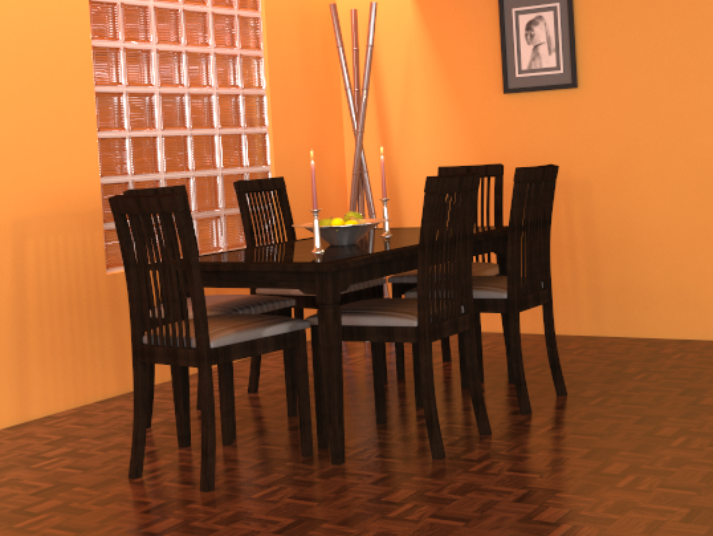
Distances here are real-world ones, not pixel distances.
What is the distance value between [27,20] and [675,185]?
271 centimetres

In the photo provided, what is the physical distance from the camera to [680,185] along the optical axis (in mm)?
4952

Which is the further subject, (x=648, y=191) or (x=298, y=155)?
(x=298, y=155)

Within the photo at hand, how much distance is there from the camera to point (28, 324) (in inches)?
166

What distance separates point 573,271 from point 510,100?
2.72ft

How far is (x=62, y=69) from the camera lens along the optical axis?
4333mm

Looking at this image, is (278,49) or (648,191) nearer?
(648,191)

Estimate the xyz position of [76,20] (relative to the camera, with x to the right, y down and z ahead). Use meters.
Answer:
(-1.05, -0.93, 4.38)

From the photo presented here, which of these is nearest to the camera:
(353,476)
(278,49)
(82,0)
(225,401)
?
(353,476)

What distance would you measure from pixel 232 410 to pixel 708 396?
5.17 ft

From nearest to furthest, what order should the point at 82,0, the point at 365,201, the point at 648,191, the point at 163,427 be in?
1. the point at 163,427
2. the point at 82,0
3. the point at 648,191
4. the point at 365,201

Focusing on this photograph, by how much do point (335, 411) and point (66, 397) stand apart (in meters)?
1.43

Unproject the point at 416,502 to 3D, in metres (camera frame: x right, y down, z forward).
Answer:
(0.15, 0.58, 2.99)

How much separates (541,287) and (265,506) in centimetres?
141

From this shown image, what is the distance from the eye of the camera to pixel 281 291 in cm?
433

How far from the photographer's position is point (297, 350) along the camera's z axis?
347cm

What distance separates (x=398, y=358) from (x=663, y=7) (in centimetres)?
188

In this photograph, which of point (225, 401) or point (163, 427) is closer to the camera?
point (225, 401)

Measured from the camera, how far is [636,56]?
4987 mm

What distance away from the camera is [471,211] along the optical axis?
3.52m

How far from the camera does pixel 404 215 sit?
5723 millimetres

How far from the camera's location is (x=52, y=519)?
3049 millimetres

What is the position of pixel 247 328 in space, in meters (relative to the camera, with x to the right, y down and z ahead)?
(-0.30, 0.17, 3.32)
